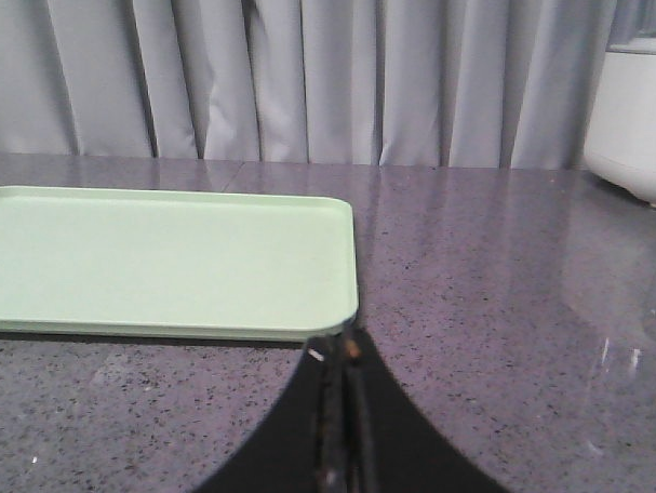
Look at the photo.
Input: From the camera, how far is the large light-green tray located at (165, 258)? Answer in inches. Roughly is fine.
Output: 17 in
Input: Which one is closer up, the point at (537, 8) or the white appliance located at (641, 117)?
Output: The white appliance located at (641, 117)
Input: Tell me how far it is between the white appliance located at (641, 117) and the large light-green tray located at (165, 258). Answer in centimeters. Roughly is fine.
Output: 50 cm
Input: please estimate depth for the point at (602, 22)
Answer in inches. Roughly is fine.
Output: 26 in
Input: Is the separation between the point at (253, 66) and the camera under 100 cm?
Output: Yes
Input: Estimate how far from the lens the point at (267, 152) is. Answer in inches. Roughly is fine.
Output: 30 in
